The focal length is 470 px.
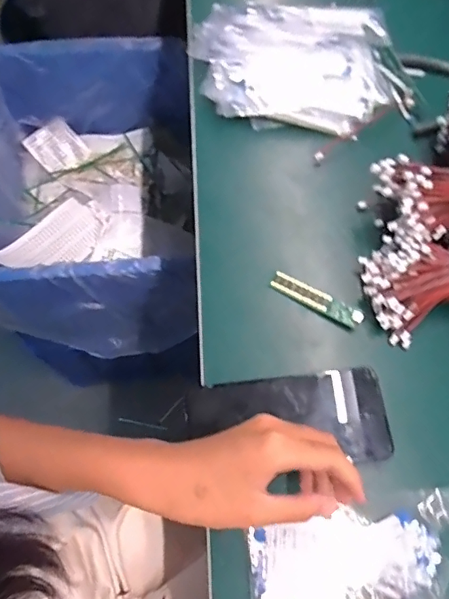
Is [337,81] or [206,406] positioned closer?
[206,406]

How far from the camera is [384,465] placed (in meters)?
0.36

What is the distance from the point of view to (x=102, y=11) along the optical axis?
2.629ft

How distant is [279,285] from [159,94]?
53.5cm

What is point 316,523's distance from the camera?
34.3cm

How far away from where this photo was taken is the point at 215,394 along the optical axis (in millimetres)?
377

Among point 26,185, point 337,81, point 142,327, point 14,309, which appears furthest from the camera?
point 26,185

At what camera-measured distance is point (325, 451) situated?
290 millimetres

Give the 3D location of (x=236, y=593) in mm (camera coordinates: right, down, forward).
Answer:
(8, 203, 329)

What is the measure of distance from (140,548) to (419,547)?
0.887 ft

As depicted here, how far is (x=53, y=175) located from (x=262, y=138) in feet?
1.56

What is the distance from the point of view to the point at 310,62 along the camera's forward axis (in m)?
0.49

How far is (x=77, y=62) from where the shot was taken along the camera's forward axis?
72.3 centimetres

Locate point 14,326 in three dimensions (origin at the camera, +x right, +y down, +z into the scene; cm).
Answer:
(-29.6, 3.8, 67.5)

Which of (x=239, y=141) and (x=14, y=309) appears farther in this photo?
(x=14, y=309)

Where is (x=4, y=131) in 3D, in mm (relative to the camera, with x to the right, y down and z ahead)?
(-334, -255, 722)

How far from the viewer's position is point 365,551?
1.101ft

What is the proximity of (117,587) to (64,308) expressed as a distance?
342 mm

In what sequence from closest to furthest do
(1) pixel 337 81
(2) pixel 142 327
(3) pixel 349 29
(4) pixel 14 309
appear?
1. (1) pixel 337 81
2. (3) pixel 349 29
3. (4) pixel 14 309
4. (2) pixel 142 327

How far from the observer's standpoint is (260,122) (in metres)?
0.48

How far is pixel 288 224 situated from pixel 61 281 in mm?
295

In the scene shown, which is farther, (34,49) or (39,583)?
(34,49)

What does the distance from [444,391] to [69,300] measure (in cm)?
46.2
